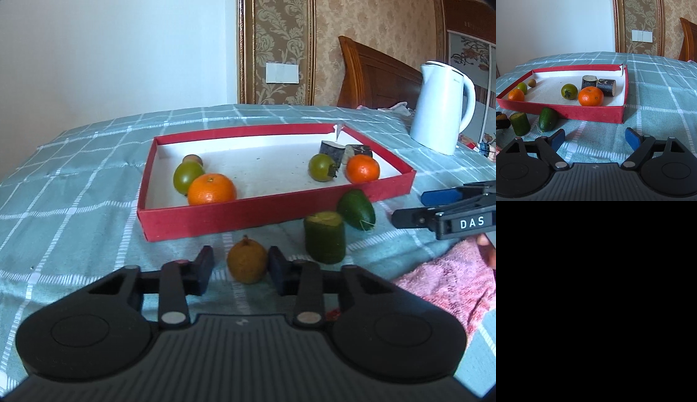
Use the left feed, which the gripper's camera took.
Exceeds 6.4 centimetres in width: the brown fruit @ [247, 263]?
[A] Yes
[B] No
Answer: B
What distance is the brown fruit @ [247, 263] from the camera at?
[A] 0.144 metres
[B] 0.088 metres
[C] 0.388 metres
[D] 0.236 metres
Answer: A
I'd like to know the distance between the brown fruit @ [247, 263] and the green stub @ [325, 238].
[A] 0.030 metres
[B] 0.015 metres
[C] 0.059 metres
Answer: C
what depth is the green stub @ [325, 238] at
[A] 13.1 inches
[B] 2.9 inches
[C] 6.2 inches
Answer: C
